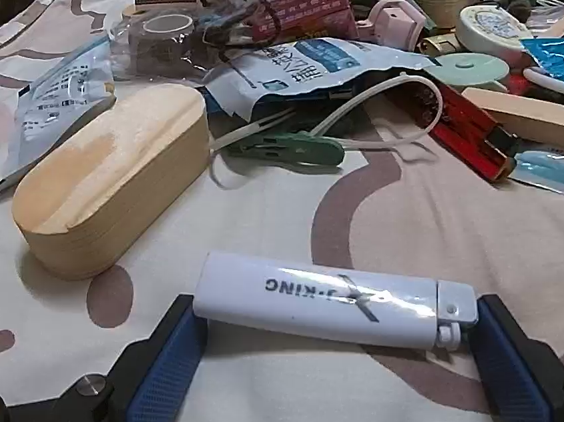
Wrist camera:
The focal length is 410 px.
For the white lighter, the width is 18 millimetres.
